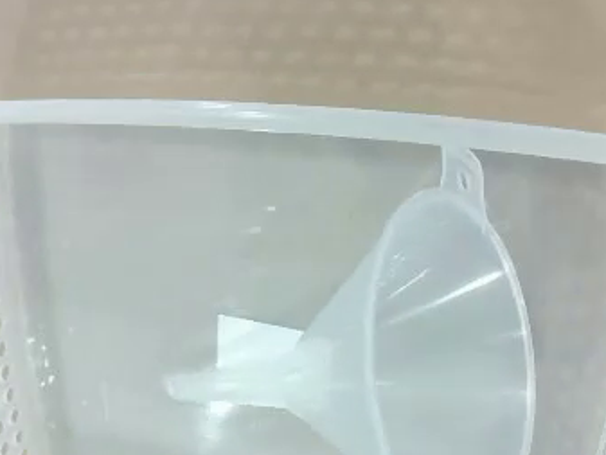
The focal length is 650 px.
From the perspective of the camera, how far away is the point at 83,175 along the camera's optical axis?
0.251m

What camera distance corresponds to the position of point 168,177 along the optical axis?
0.791ft

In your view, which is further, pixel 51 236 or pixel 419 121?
pixel 51 236

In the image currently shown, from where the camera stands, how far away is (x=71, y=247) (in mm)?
263

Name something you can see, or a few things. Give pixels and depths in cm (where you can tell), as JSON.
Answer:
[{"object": "clear funnel", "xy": [436, 362]}, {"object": "basket", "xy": [320, 126], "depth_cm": 14.6}]

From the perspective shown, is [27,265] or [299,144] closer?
[299,144]

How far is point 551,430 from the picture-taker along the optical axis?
222mm

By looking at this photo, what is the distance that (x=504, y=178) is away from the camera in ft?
0.675

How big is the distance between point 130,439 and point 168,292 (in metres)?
0.081

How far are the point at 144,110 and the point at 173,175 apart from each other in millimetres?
85

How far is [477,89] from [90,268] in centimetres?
16.8

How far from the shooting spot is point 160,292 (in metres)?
0.255

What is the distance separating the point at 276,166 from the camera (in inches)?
8.96

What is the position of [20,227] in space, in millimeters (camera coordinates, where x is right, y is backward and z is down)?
(-124, -268, -3)

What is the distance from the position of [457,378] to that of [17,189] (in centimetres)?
19.8

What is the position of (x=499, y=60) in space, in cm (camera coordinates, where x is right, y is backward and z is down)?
(6.1, -19.7, -5.5)

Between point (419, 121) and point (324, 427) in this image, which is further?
point (324, 427)

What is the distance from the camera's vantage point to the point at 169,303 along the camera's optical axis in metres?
0.255
